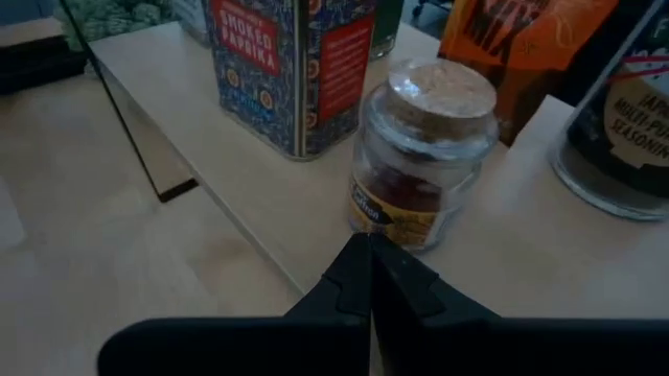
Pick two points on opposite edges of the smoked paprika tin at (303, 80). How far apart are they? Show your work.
Real size ≈ 6.9 cm
Endpoints: (216, 80), (364, 80)
Size in the image = 364 - 216 = 148 px
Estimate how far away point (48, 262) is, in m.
0.264
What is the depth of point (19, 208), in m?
0.293
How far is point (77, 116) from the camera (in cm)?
37.8
